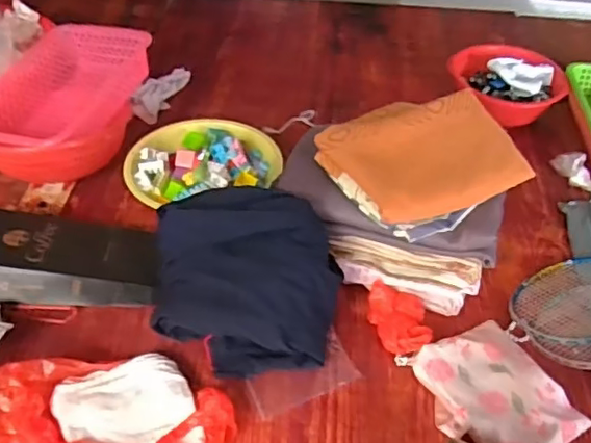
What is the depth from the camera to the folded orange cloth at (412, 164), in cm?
94.0
